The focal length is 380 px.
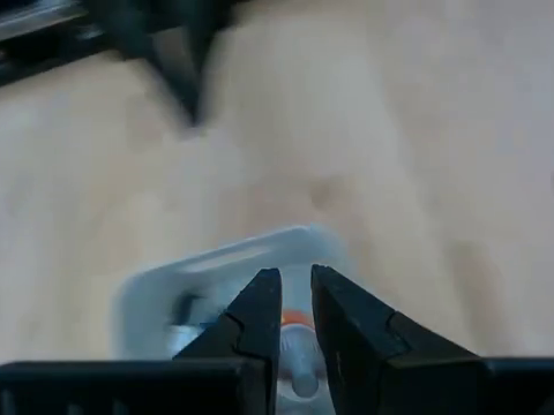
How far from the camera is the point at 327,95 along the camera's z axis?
331mm

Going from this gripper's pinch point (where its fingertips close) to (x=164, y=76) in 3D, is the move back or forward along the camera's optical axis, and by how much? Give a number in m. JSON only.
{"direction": "forward", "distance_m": 0.053}

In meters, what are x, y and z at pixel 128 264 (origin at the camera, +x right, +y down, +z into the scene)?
(-0.127, 0.049, 0.313)

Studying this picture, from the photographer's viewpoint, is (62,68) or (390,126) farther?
(62,68)

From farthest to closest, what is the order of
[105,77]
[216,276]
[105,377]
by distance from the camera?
[105,77] → [216,276] → [105,377]

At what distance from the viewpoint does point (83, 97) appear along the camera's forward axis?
0.38 meters

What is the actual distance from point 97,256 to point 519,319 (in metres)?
0.33

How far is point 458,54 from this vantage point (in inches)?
12.62

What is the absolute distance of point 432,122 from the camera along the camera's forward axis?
0.31 metres

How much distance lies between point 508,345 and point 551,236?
0.08 metres

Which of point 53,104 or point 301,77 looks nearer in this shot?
point 301,77

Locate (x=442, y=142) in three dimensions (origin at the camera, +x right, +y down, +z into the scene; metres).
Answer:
(0.129, -0.051, 0.299)

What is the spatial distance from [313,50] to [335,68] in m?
0.03

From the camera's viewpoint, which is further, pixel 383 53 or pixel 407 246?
pixel 383 53

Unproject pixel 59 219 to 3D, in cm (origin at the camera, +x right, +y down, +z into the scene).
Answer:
(-20.5, 1.1, 34.0)

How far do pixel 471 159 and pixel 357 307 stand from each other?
0.26m

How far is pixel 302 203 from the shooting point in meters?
0.30

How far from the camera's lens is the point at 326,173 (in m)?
0.31

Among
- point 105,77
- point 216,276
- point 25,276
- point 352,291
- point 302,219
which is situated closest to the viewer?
point 352,291

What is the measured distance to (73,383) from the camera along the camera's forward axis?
0.113 feet

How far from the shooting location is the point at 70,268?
322 millimetres

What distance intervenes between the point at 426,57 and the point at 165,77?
0.25m

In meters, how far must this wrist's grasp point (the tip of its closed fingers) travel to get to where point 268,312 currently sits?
0.04

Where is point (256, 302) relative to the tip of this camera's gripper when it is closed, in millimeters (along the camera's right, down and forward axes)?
(-9, 0, -30)

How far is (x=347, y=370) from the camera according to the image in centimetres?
7.6

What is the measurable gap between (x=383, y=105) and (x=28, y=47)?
38.4 cm

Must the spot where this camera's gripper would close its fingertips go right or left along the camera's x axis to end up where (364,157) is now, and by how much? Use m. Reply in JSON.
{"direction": "right", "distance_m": 0.065}
